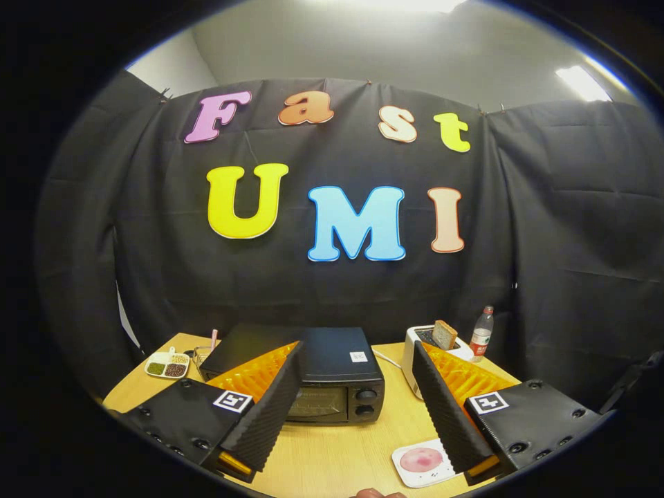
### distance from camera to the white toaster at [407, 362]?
53.5 centimetres.

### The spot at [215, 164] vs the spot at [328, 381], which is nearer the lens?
The spot at [328, 381].

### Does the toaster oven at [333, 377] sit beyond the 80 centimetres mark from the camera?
Nope.

